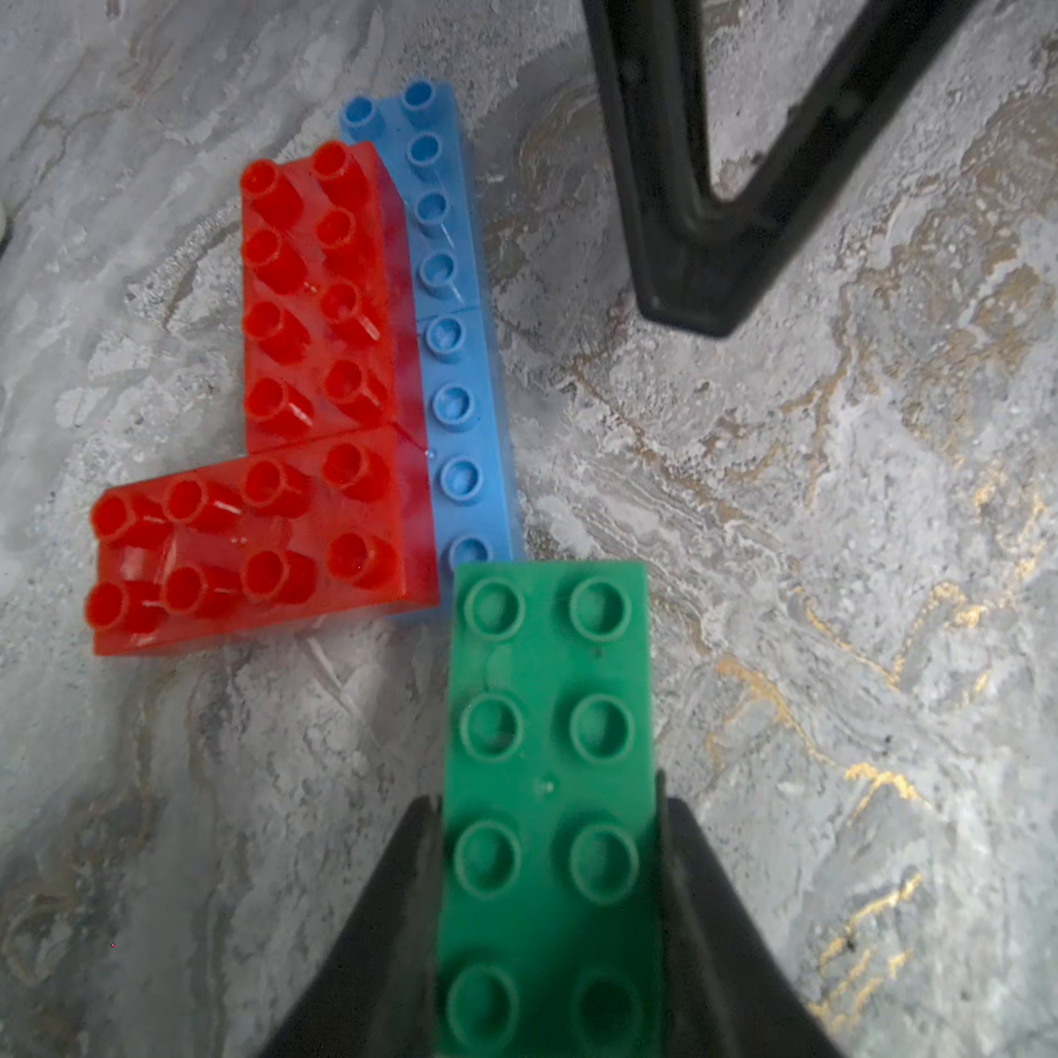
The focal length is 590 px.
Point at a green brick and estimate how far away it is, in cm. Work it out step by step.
Position in the image: (552, 883)
Edges: (443, 810), (655, 810)
Apparent size = 655 - 443 = 212 px
True size ≈ 3.0 cm
Distance = focal length × true size / apparent size = 590 × 3.0 / 212 = 8.3 cm
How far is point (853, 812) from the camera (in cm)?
12.1
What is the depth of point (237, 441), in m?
0.160
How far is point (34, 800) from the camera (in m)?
0.145
